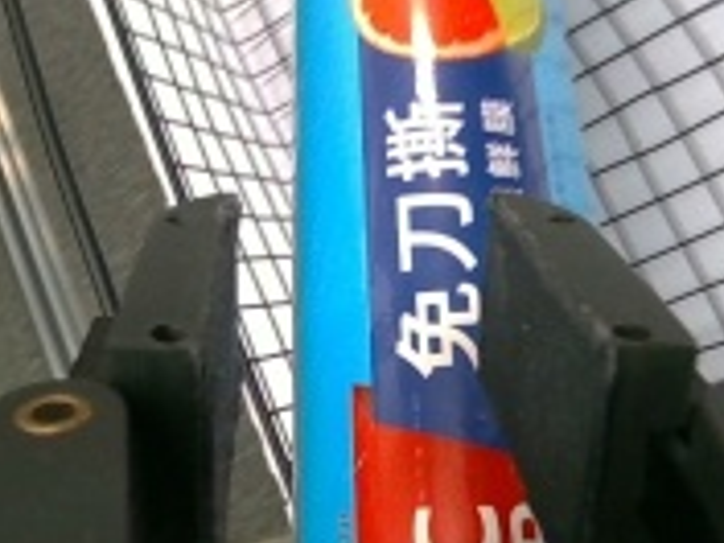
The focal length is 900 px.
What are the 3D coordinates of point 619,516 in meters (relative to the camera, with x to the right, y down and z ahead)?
(0.022, 0.021, 0.080)

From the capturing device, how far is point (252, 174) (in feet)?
0.846

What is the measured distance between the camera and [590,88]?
0.247m

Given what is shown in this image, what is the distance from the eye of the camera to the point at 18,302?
126.3cm

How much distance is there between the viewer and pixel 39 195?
123.3 cm

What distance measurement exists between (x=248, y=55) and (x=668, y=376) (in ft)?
0.783

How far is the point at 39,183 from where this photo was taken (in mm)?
1232

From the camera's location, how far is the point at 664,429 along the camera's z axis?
76mm

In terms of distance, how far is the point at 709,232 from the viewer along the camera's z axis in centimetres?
23.5

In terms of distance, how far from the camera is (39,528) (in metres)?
0.058

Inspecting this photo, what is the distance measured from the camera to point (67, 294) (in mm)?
1216

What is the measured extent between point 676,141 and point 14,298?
1.187m

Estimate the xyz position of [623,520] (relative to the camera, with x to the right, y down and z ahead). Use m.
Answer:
(0.022, 0.021, 0.080)

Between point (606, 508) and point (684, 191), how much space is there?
0.573 ft

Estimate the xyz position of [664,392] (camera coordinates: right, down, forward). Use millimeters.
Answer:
(24, 10, 75)

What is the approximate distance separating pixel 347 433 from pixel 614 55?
17.1cm

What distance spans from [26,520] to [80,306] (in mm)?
1206
